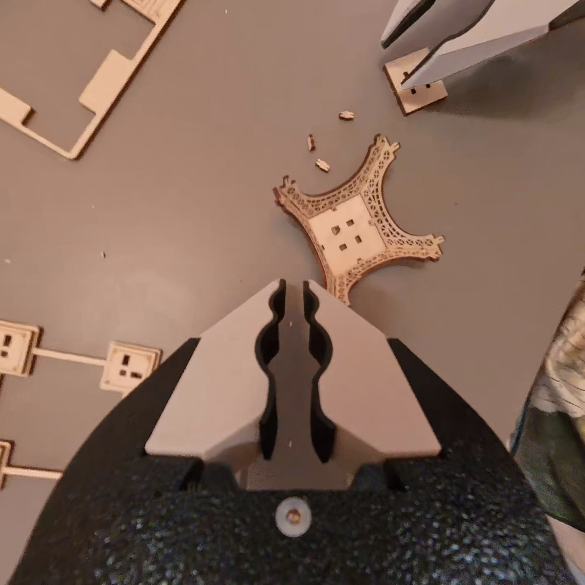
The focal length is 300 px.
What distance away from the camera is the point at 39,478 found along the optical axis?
0.146 m

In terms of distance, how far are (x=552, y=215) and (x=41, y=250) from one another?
1.039ft

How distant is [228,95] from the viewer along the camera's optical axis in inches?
6.98

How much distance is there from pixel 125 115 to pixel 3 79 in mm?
57

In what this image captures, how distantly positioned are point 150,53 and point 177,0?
0.032 metres

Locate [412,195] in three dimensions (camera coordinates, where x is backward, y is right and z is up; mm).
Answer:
(-192, 76, 61)

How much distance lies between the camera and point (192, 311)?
166 millimetres

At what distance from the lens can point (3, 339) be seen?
0.144m

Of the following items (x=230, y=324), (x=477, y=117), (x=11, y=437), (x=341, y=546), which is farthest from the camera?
(x=477, y=117)

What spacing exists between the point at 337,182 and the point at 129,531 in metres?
0.183

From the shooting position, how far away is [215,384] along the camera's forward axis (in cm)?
7.9

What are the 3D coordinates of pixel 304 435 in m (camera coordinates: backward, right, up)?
(-0.171, 0.008, -0.087)

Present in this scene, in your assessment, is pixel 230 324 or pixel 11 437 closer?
pixel 230 324

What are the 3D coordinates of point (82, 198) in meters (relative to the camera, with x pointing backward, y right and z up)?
(-0.161, -0.110, 0.048)

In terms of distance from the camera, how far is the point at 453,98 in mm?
201

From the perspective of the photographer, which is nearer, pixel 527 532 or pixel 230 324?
pixel 527 532

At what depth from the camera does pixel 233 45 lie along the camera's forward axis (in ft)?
0.588

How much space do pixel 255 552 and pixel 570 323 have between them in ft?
0.908

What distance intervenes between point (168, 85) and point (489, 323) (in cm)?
24.2

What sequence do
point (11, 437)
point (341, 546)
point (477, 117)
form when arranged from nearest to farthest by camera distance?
1. point (341, 546)
2. point (11, 437)
3. point (477, 117)

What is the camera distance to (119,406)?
0.072m

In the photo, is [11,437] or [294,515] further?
[11,437]

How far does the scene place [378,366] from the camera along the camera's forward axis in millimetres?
84
